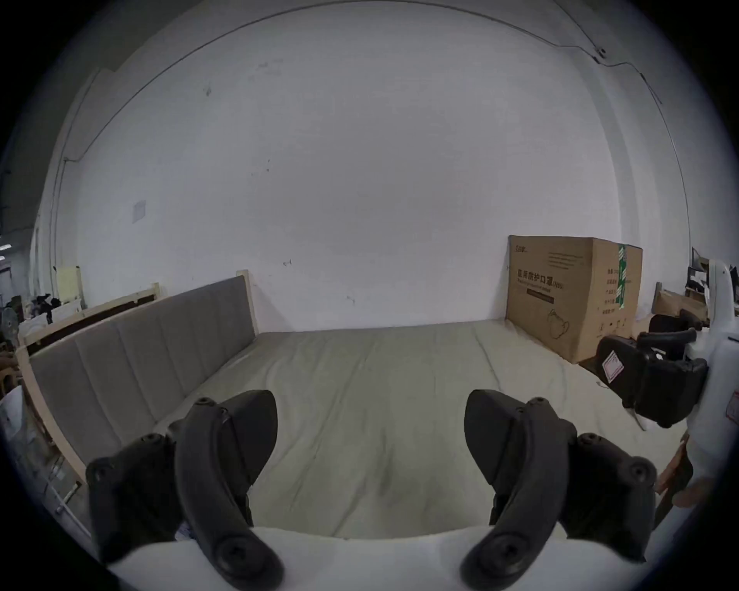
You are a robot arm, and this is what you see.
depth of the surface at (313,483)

About 32.9 cm.

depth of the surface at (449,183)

About 101.6 cm.

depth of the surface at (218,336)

About 81.3 cm.

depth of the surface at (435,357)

About 81.8 cm.

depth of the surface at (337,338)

About 106.7 cm.

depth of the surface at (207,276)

About 115.0 cm.

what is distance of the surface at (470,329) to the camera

About 105.7 cm.

